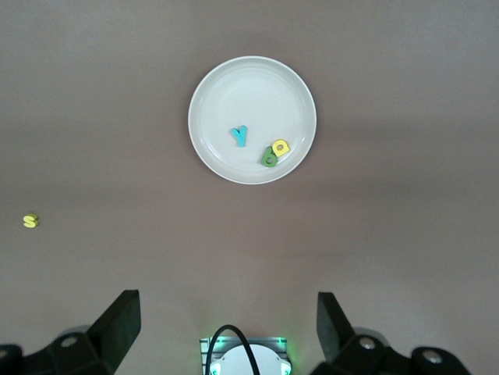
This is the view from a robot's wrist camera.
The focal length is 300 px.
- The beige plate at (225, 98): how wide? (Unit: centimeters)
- 19.7 cm
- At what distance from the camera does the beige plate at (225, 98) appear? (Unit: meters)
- 0.470 m
